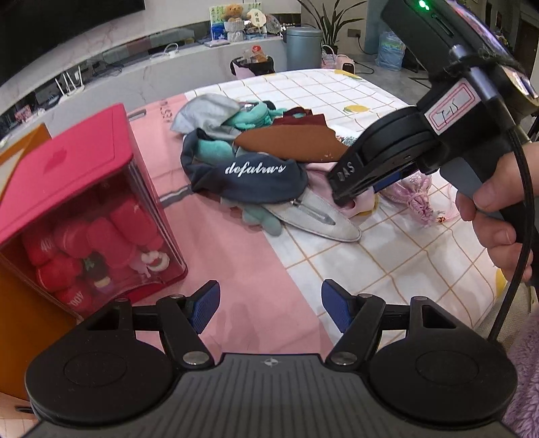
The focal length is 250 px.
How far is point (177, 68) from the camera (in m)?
1.267
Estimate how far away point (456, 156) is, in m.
0.111
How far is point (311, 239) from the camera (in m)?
0.219
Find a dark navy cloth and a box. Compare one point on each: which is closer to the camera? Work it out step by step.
Dark navy cloth: pixel (253, 178), depth ≈ 20.8 cm
Box: pixel (85, 228), depth ≈ 12.6 cm
Compare the depths: 12.6 < 20.8
Closer: box
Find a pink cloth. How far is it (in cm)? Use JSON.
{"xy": [264, 314], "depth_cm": 17.6}
